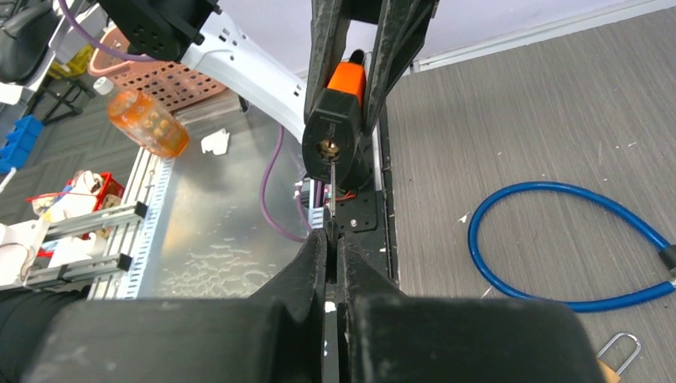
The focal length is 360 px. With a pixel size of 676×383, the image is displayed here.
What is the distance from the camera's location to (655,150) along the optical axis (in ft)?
1.56

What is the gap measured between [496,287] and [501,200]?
12.8cm

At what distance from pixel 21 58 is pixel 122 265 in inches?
16.18

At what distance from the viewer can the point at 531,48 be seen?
63.1 centimetres

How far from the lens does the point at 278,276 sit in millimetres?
95

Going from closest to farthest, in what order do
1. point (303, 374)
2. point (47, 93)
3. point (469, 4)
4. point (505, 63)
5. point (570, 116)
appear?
point (303, 374), point (570, 116), point (505, 63), point (469, 4), point (47, 93)

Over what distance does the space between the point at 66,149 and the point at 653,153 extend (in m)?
3.23

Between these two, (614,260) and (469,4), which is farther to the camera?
(469,4)

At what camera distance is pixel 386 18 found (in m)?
0.16

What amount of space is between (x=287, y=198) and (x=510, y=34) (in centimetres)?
51.1

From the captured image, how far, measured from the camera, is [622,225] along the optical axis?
17.49 inches

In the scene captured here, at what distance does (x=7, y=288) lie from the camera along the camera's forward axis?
73.4 centimetres

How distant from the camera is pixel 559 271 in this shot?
17.48 inches

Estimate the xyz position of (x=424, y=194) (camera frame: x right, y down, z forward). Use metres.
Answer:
(0.134, 0.005, 0.561)

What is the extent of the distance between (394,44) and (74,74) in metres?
3.75

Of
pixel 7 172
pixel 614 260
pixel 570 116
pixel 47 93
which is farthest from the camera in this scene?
pixel 47 93

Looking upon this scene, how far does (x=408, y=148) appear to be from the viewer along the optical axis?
61.4 centimetres

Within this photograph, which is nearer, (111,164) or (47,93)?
(111,164)

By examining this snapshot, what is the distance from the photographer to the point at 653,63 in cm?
53.8

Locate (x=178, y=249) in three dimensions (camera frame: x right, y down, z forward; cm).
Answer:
(-30.0, 10.8, 67.8)

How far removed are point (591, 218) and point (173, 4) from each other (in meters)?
0.55

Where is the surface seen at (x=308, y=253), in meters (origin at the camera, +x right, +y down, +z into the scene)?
(-0.009, 0.019, 0.113)

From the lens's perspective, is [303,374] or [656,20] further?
[656,20]
